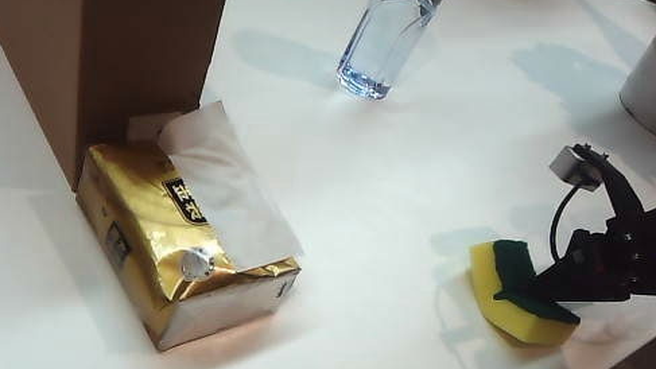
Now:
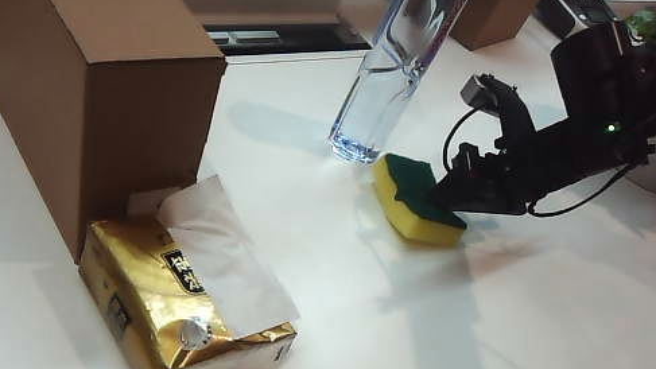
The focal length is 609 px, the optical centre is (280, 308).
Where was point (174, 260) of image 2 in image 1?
[175, 188]
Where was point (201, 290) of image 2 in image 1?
[203, 220]
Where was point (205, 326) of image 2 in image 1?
[207, 257]
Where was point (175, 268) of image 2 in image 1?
[177, 197]
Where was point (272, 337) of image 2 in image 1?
[276, 271]
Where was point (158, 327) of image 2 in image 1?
[158, 257]
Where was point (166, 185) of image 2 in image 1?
[167, 109]
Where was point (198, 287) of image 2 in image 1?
[200, 217]
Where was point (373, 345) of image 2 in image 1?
[377, 285]
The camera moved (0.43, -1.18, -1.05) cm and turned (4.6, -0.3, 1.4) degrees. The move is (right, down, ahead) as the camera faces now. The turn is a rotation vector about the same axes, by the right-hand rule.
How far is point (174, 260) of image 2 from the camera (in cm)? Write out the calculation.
In image 1: (175, 188)
Lens distortion: small
With the camera's turn undone = (175, 188) rotated by (-4.6, 0.3, -1.4) degrees = (177, 241)
Parallax in y = 241 − 260 = -19 px
Pixels from centre = 241 − 308 = -67 px
Depth = (focal length × move down − pixels from centre × move ahead) / parallax = (609 × (-1.18) − (-67) × (-1.05)) / (-19) = (-718.62 − 70.35) / (-19) = -788.97 / (-19) = 41.5 cm
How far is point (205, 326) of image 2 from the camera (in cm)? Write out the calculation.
In image 1: (207, 257)
Lens distortion: small
With the camera's turn undone = (207, 257) rotated by (-4.6, 0.3, -1.4) degrees = (210, 308)
Parallax in y = 308 − 326 = -18 px
Pixels from centre = 308 − 308 = 0 px
Depth = (focal length × move down − pixels from centre × move ahead) / parallax = (609 × (-1.18) − 0 × (-1.05)) / (-18) = (-718.62 − 0) / (-18) = -718.62 / (-18) = 39.9 cm
